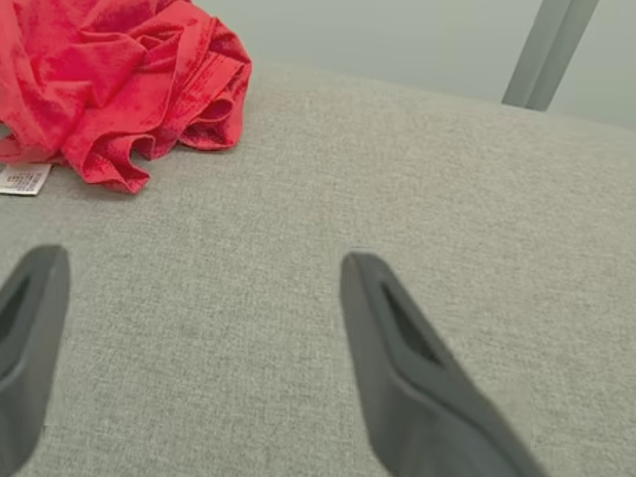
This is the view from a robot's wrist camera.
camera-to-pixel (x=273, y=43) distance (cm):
80.3
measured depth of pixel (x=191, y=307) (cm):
28.6
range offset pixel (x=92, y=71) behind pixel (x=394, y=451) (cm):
28.9
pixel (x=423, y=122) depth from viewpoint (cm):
48.0
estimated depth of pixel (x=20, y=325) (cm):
8.0
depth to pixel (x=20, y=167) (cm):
34.1
